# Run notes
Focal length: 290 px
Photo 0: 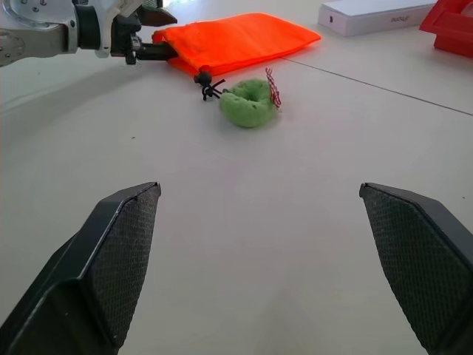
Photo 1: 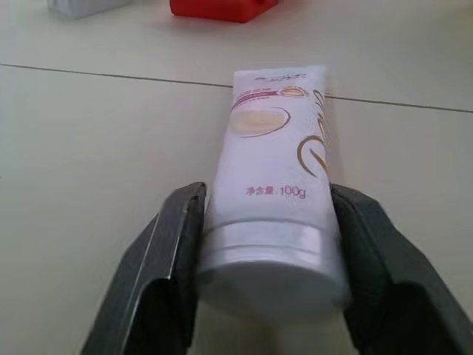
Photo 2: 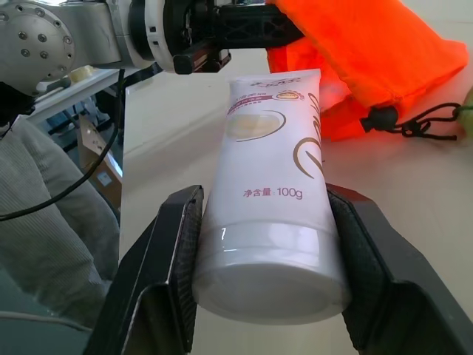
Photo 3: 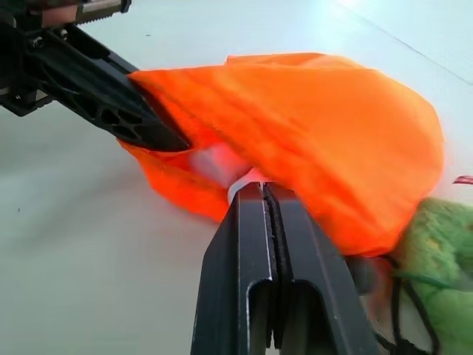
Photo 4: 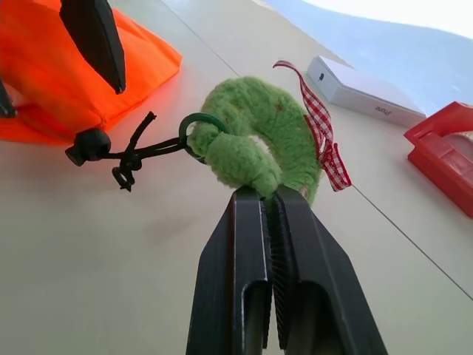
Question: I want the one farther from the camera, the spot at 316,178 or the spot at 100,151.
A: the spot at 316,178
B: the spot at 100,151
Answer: B: the spot at 100,151

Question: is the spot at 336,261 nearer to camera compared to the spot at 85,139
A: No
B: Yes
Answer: B: Yes

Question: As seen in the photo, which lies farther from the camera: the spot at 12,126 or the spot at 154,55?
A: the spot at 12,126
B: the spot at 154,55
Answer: B: the spot at 154,55

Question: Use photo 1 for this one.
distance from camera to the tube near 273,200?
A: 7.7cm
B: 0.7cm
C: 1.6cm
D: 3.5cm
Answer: A: 7.7cm

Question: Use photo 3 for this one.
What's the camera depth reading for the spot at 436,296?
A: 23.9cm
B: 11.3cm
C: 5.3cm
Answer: B: 11.3cm

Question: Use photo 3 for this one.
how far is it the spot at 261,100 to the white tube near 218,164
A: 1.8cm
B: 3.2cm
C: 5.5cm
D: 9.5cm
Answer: B: 3.2cm

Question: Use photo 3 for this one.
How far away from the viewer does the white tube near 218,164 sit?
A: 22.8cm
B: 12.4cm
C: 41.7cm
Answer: B: 12.4cm

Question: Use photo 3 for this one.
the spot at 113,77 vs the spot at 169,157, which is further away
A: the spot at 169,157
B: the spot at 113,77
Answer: A: the spot at 169,157

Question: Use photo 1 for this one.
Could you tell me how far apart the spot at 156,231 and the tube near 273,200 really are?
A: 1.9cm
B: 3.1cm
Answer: B: 3.1cm

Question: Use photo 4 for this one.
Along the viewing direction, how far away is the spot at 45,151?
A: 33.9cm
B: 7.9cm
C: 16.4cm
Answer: C: 16.4cm

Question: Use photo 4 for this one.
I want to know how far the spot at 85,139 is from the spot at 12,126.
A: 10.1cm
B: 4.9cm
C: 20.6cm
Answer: B: 4.9cm

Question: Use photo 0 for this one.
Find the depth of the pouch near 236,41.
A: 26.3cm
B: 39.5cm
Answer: B: 39.5cm

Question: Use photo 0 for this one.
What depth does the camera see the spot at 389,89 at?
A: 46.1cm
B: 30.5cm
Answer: B: 30.5cm

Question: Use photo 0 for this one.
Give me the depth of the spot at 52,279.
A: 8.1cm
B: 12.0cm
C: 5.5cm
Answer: C: 5.5cm

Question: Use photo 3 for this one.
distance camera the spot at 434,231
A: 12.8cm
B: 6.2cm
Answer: A: 12.8cm

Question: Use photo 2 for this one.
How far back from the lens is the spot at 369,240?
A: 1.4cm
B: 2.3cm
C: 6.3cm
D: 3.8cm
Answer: C: 6.3cm

